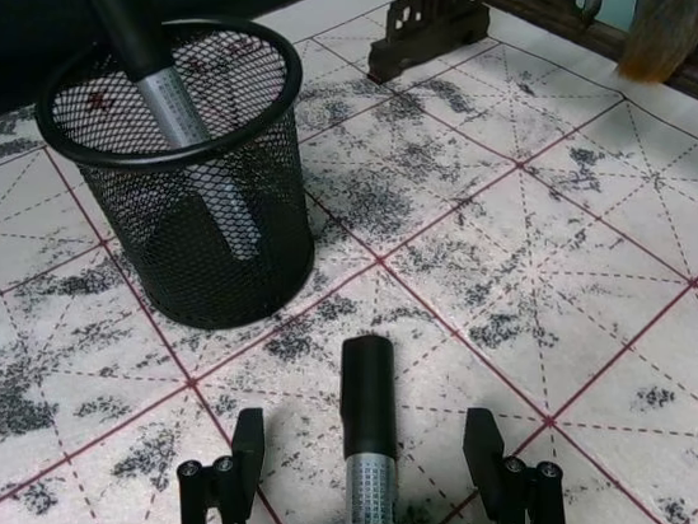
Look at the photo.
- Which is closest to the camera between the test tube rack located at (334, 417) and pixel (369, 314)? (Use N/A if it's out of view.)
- N/A
- what is distance of the marker located at (369, 399) to the camera
Measure in inches. (Use N/A if it's out of view.)
- 7.0 in.
